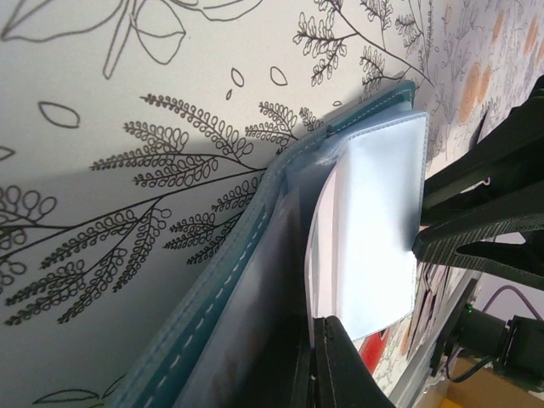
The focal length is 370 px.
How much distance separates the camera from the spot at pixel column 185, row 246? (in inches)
3.1
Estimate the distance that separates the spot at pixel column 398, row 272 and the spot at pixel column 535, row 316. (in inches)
31.7
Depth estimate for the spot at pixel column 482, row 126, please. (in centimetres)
29.6
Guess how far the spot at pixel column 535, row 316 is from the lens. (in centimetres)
73.4
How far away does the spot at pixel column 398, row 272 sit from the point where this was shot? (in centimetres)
15.1
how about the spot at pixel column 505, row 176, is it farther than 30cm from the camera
No.
